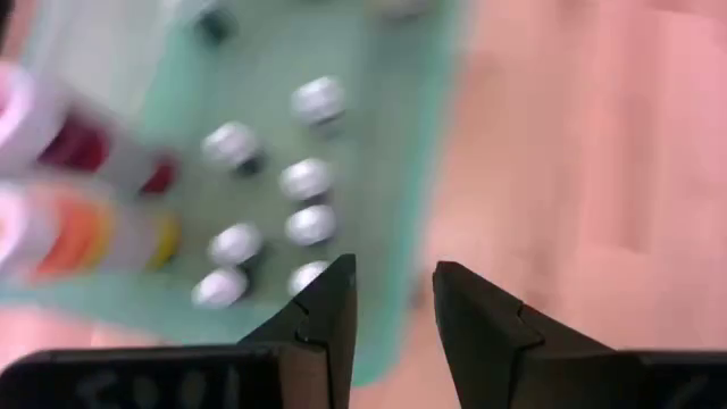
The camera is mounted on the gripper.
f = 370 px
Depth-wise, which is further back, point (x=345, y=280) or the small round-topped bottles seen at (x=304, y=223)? the small round-topped bottles seen at (x=304, y=223)
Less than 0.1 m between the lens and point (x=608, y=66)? nope
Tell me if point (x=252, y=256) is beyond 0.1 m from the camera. yep
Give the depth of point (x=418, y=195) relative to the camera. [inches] 8.4 in
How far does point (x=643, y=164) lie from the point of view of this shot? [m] 0.216 m
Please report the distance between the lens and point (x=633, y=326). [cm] 20.5 cm
